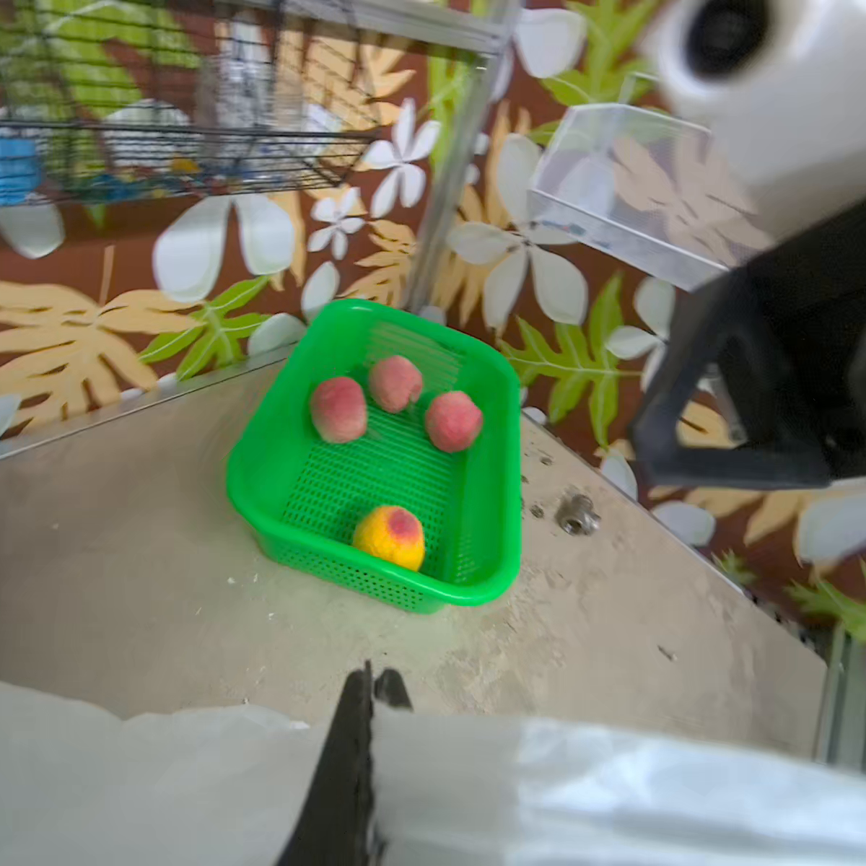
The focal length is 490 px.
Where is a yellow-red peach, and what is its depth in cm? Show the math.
Location: (389, 536)
Opposite edges: (360, 521), (425, 547)
Apparent size = √((425 − 360)² + (547 − 521)²) = 70 px
Physical size ≈ 6.4 cm
Depth = focal length × physical size ÷ apparent size = 490 × 6.4 ÷ 70 = 44.8 cm
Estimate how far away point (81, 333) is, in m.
0.51
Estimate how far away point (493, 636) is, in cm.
47.6
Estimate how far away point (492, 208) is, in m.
0.75
